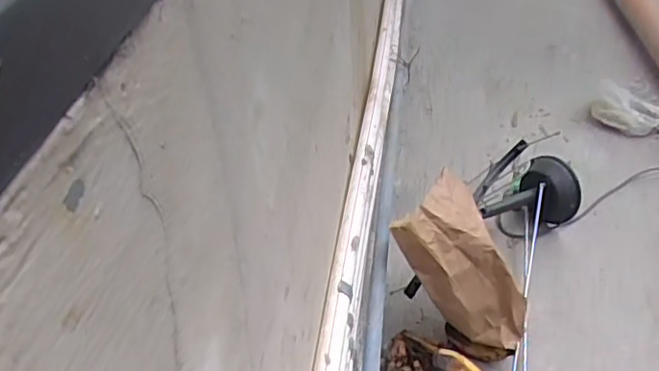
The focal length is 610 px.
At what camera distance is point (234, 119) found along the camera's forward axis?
260 mm

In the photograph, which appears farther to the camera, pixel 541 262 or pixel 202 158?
pixel 541 262

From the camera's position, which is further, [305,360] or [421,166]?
[421,166]

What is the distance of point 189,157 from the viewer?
8.10 inches

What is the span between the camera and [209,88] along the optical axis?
0.219 meters

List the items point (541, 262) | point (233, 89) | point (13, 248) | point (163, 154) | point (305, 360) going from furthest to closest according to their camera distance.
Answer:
point (541, 262)
point (305, 360)
point (233, 89)
point (163, 154)
point (13, 248)

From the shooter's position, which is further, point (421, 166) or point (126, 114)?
point (421, 166)

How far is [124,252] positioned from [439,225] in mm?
639

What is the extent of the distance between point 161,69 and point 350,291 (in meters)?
0.486

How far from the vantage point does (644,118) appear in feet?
4.094

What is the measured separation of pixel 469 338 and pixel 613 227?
39.7 cm

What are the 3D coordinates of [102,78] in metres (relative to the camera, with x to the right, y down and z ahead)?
(-0.053, -0.025, 0.143)

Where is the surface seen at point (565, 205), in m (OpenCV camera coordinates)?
(0.390, 0.033, 1.009)

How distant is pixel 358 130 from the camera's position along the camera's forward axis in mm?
793

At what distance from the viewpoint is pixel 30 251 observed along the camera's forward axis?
0.388ft

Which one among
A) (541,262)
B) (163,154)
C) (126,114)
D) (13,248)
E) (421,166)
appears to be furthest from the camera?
(421,166)

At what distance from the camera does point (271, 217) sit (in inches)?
14.14

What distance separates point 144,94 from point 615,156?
1183 mm

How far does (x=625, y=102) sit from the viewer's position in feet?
4.138

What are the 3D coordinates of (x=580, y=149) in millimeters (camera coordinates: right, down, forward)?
(490, -70, 1191)

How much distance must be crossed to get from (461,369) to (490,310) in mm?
87

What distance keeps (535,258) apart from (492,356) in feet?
0.782

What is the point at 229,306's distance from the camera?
28.0cm
